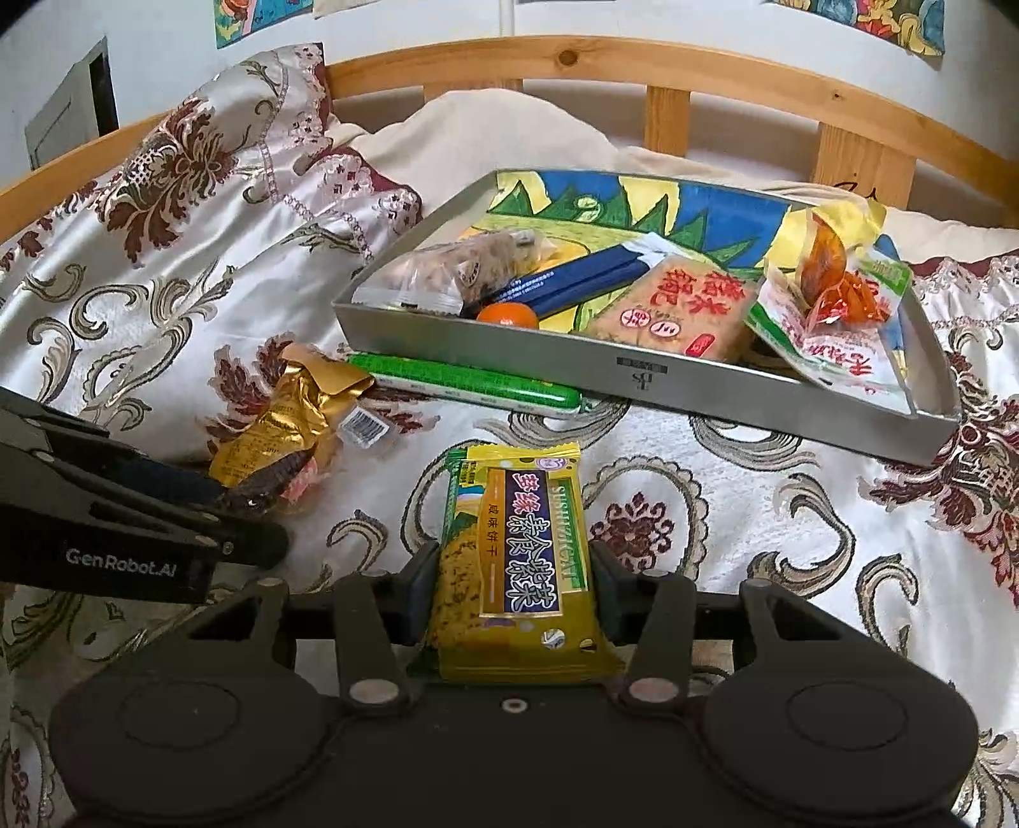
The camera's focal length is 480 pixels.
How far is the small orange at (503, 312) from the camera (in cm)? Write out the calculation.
Real size ≈ 2.9 cm
Edge pixels: (481, 310), (537, 317)
Apparent size = √((537 - 481)² + (317 - 310)²) = 56 px
Depth = focal length · real size / apparent size = 480 · 2.9 / 56 = 24.9 cm
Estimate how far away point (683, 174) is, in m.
0.41
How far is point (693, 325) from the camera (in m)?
0.23
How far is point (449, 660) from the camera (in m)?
0.11
